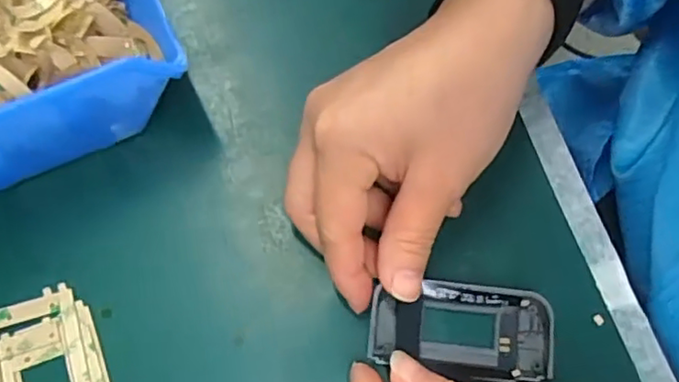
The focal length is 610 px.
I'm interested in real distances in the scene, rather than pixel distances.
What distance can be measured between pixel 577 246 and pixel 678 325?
0.181 ft

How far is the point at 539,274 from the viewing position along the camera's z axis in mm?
268

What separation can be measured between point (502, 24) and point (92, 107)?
16.2cm

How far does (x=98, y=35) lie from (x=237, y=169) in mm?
81

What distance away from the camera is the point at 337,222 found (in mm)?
229

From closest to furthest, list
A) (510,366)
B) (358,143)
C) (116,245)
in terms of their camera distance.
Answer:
(358,143) < (510,366) < (116,245)

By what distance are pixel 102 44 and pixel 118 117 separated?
0.101 feet

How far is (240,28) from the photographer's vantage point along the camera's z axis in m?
0.309

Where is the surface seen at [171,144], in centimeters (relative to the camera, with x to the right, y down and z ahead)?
(-8.0, -2.2, 29.3)

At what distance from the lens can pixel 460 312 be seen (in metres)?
0.260

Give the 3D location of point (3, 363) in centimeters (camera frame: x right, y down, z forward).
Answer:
(-13.8, 7.1, 24.9)

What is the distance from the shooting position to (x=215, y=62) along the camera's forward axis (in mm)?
300

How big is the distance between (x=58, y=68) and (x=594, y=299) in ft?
0.797

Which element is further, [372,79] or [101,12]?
[101,12]

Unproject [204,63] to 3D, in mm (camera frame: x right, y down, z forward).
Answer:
(-66, -62, 300)

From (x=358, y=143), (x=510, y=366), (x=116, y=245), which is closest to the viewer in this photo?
(x=358, y=143)

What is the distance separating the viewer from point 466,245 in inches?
10.66

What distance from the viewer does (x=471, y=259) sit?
270mm

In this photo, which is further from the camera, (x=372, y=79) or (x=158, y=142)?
(x=158, y=142)

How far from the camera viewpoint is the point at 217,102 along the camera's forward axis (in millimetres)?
293

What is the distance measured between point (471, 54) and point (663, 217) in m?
0.112

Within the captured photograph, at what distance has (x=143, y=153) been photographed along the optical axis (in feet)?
0.951

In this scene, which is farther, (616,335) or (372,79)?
(616,335)
